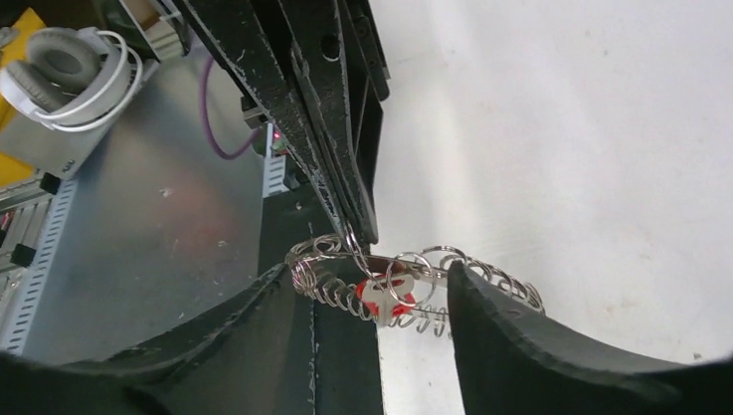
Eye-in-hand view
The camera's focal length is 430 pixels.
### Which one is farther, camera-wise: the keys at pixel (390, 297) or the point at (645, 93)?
the point at (645, 93)

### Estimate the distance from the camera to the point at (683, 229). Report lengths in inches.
around 13.2 in

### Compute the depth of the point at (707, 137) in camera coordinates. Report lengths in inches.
around 14.3 in

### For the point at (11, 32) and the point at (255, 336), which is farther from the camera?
the point at (11, 32)

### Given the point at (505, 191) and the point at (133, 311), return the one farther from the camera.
the point at (133, 311)

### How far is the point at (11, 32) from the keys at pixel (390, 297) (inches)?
around 116.3 in

